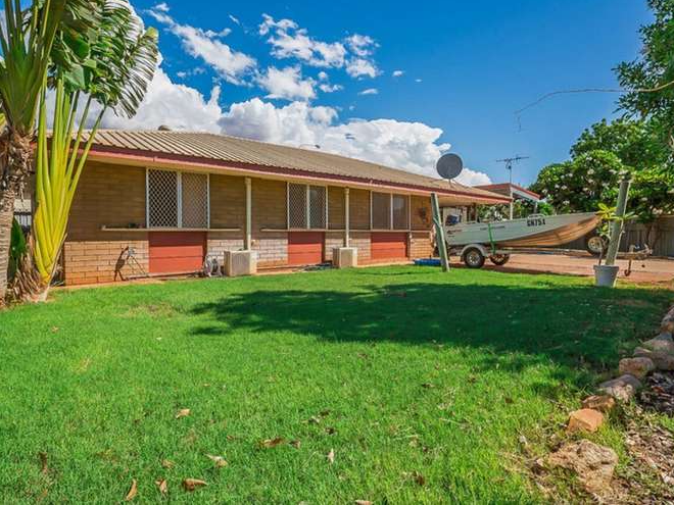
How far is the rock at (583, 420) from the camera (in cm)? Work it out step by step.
Opposite edges: (568, 417), (603, 421)
Actual span ≈ 21.2 cm
Span in pixels = sqrt((603 - 568)^2 + (421 - 417)^2) = 35 px
Focal length ≈ 400 px
Depth = focal length * actual span / span in pixels = 400 * 21.2 / 35 = 242.3 cm
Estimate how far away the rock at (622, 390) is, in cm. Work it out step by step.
Opposite edges: (597, 388), (639, 388)
Actual span ≈ 29.3 cm
Span in pixels = 639 - 597 = 42 px
Depth = focal length * actual span / span in pixels = 400 * 29.3 / 42 = 279.0 cm
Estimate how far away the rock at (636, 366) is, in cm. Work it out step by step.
Opposite edges: (617, 367), (655, 367)
Actual span ≈ 29.2 cm
Span in pixels = 655 - 617 = 38 px
Depth = focal length * actual span / span in pixels = 400 * 29.2 / 38 = 307.4 cm
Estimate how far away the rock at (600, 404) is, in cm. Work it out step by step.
Opposite edges: (584, 399), (614, 405)
Actual span ≈ 19.8 cm
Span in pixels = sqrt((614 - 584)^2 + (405 - 399)^2) = 31 px
Depth = focal length * actual span / span in pixels = 400 * 19.8 / 31 = 255.5 cm
